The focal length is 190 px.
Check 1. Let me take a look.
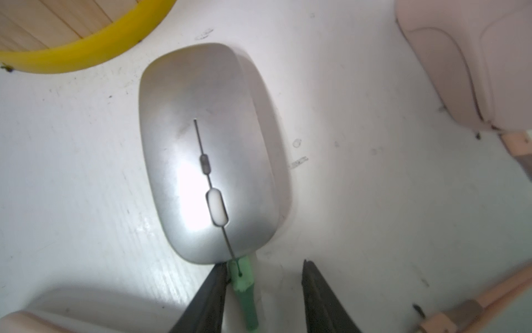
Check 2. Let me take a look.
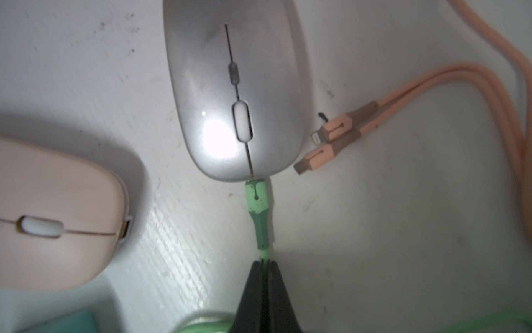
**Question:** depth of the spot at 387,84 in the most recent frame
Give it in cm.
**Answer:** 10.2 centimeters.

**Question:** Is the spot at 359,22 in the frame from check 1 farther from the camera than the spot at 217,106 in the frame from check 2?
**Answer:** Yes.

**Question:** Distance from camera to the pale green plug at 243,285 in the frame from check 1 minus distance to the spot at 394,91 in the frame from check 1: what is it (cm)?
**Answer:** -2.1 centimeters.

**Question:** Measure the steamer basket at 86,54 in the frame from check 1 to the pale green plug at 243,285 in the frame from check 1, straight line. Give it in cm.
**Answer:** 14.6 centimeters.

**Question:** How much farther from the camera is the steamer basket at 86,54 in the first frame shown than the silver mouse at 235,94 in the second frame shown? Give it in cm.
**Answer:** 2.6 centimeters.

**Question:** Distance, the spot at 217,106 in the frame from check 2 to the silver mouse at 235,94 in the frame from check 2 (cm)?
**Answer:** 0.9 centimeters.

